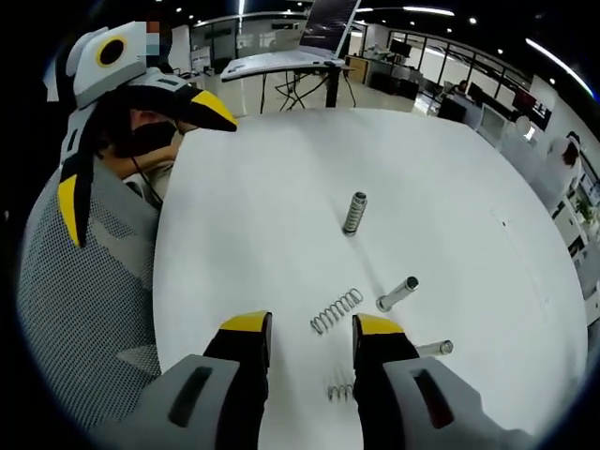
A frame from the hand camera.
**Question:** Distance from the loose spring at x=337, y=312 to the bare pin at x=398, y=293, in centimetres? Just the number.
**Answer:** 6.1

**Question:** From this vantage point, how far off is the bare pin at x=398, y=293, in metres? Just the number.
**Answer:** 0.142

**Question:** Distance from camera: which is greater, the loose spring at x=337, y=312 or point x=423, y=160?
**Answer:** point x=423, y=160

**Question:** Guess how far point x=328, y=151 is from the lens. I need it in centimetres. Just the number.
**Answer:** 33.3

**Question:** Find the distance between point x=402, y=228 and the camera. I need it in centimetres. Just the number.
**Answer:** 23.6

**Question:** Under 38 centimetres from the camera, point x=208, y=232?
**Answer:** Yes.

